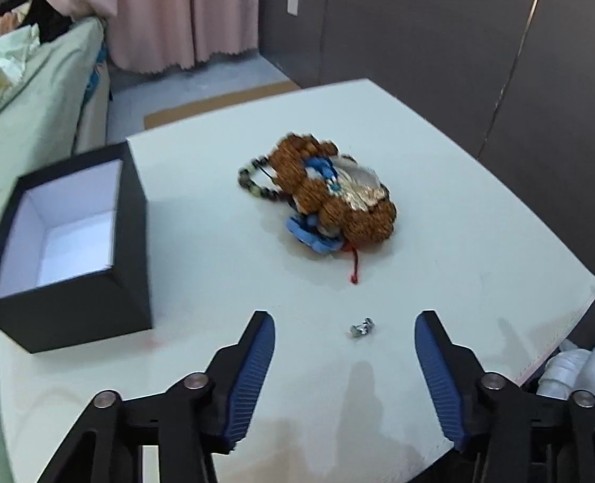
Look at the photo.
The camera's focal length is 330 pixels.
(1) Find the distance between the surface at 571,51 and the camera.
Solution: Roughly 33.2 cm.
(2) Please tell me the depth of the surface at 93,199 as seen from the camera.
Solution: Roughly 22.2 cm.
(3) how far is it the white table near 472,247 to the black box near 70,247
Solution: Roughly 30.8 cm.
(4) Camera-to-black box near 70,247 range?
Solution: Roughly 21.2 cm.
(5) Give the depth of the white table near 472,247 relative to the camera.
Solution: Roughly 21.3 cm.
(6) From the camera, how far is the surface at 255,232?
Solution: Roughly 22.6 cm.
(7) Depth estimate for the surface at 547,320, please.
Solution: Roughly 16.7 cm.
